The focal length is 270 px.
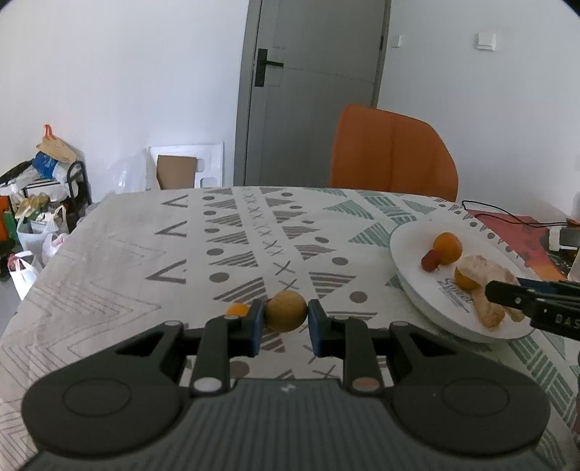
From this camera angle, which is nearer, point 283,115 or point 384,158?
point 384,158

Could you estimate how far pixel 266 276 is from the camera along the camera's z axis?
0.837ft

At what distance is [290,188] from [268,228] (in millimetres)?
150

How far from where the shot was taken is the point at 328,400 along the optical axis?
0.05 meters

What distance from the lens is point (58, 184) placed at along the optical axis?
3.740 ft

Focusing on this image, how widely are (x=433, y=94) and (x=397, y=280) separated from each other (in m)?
1.28

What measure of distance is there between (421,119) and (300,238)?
4.229 ft

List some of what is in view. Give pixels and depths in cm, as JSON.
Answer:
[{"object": "tablecloth", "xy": [120, 261], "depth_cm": 25.3}]

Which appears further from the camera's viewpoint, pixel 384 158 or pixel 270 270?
pixel 384 158

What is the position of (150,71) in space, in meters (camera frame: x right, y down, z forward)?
(-0.785, -0.975, 1.168)

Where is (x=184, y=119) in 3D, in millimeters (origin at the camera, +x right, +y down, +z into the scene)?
(-604, -718, 1383)

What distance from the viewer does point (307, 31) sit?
1228 mm

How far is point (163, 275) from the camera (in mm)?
244

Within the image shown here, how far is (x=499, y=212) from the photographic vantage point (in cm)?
59.2

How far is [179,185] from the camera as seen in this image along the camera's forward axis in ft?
4.98

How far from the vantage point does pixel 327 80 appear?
1427 millimetres

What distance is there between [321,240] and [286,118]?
4.581ft

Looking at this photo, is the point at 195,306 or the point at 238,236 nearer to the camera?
the point at 195,306
